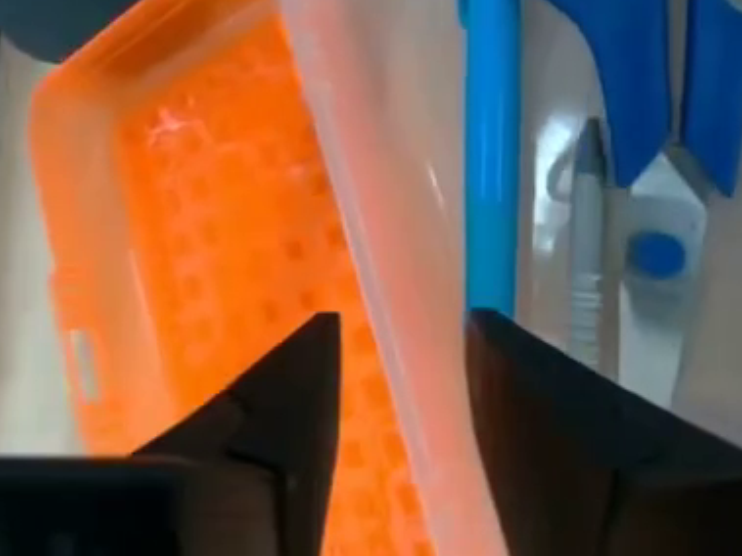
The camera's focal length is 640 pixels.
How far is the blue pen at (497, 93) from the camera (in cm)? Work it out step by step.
True span: about 1.3 cm
Endpoints: (465, 95), (519, 93)
Apparent span = sqrt((519 - 465)^2 + (95 - 93)^2) = 54 px
Depth = focal length * true span / apparent span = 640 * 1.3 / 54 = 15.4 cm
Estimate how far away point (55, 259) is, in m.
0.241
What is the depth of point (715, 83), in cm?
13.3
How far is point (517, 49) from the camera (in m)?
0.155
